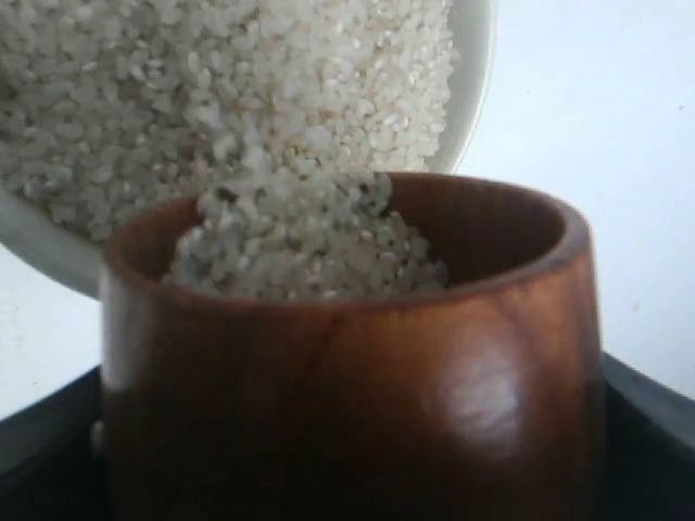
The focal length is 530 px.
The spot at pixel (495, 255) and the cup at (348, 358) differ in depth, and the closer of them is the cup at (348, 358).
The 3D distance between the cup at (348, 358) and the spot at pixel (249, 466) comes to 2 centimeters.
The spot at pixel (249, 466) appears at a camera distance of 6 centimeters.
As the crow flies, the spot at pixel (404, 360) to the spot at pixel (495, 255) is 6 centimeters.
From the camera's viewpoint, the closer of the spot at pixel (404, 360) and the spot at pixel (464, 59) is the spot at pixel (404, 360).
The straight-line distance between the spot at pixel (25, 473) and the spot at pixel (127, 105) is 7 centimeters.
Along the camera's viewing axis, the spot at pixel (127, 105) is 11 centimeters out.
